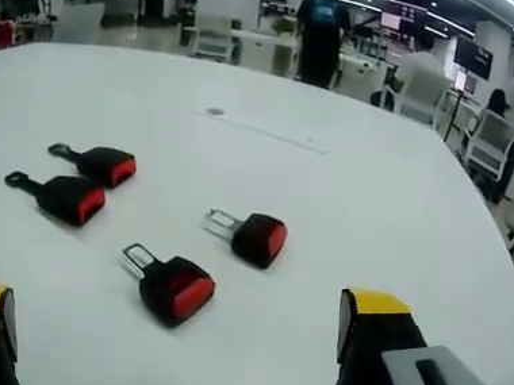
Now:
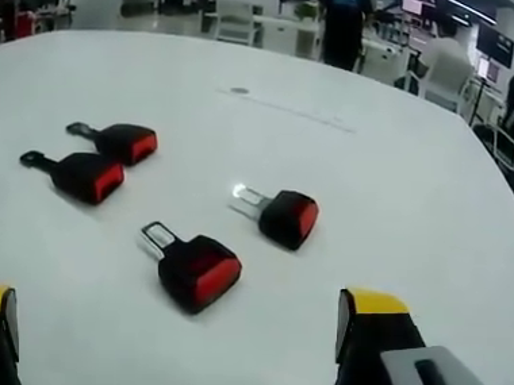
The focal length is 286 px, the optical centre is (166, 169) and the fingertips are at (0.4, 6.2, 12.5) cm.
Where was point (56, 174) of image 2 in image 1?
[40, 196]
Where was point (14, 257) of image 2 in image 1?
[1, 272]
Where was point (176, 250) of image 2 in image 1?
[155, 270]
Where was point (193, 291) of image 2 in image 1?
[171, 307]
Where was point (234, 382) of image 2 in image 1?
out of view
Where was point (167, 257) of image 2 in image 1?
[147, 276]
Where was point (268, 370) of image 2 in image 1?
[240, 378]
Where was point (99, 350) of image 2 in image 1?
[86, 361]
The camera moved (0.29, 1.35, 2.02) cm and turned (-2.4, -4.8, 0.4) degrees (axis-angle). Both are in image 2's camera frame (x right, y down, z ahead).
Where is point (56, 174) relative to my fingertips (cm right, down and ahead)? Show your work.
In image 1: (40, 196)
Lens distortion: too large to triangulate
Depth ≈ 30.0 cm
Right of the camera ≈ -12.2 cm
Down from the camera ≈ 0.6 cm
Offset = (right, down, depth) − fingertips = (-12.2, 0.6, 30.0) − (0.4, 6.2, 12.5) = (-12.6, -5.6, 17.5) cm
Between the fingers? no
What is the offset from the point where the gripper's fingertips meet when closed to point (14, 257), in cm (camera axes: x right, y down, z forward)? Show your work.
In image 1: (1, 272)
Lens distortion: too large to triangulate
Depth ≈ 22.9 cm
Right of the camera ≈ -14.1 cm
Down from the camera ≈ 8.2 cm
Offset = (right, down, depth) − fingertips = (-14.1, 8.2, 22.9) − (0.4, 6.2, 12.5) = (-14.5, 2.0, 10.4) cm
Between the fingers? no
